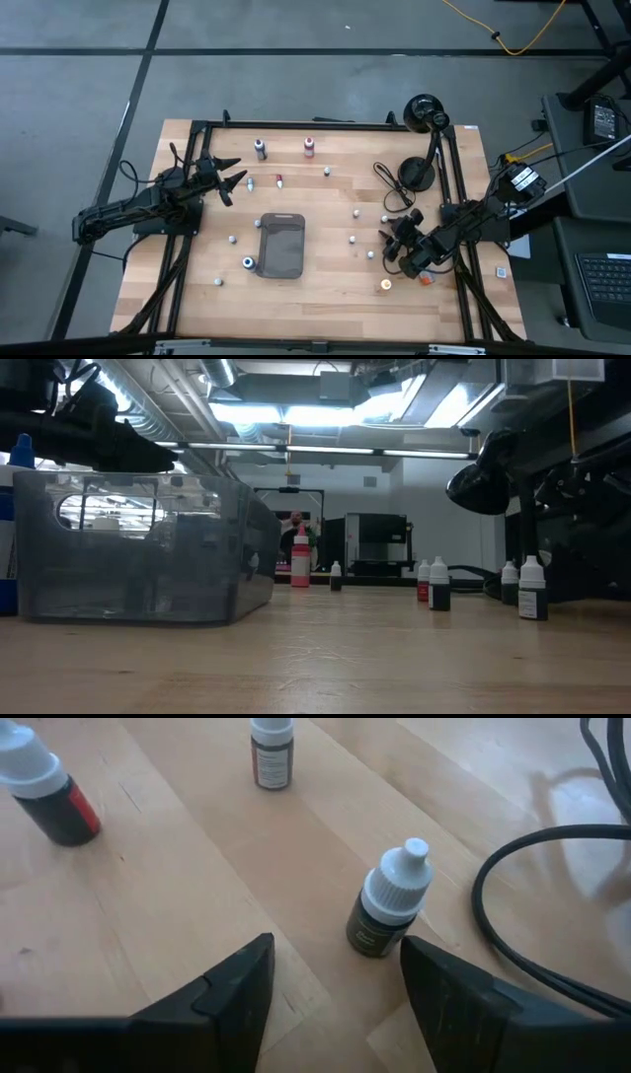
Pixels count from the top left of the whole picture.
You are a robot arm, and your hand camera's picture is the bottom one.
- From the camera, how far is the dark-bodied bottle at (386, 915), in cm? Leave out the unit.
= 8.5
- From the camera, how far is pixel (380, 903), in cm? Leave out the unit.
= 8.4
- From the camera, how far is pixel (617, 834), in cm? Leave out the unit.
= 12.2
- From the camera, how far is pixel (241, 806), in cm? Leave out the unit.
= 14.0
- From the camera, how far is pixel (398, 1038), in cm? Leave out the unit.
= 9.7
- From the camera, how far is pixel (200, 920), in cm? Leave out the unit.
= 11.1
